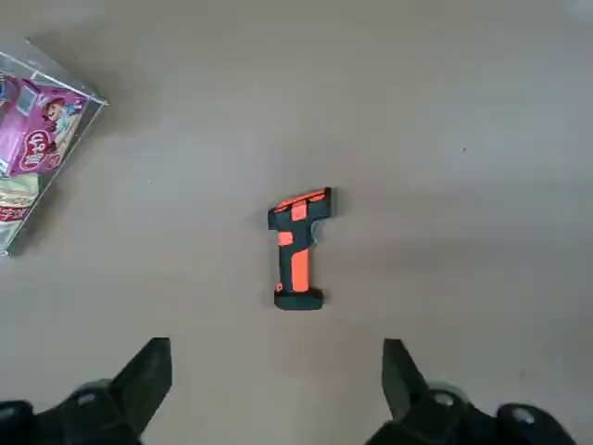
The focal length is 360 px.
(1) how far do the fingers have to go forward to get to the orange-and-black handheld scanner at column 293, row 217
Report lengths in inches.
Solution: 15.4
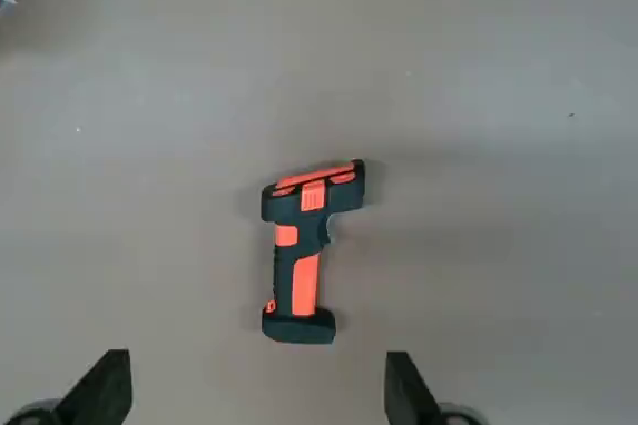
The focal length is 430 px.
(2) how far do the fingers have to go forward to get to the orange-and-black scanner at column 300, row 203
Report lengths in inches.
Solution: 10.3
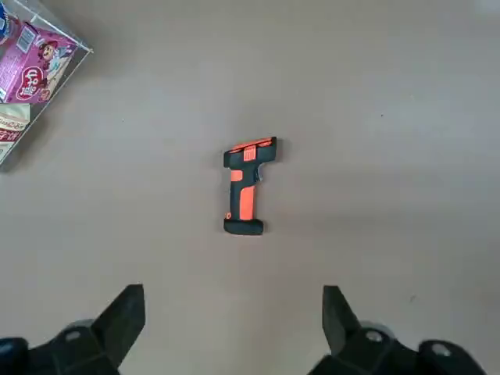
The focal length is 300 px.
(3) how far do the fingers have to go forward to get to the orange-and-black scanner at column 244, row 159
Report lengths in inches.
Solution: 16.3
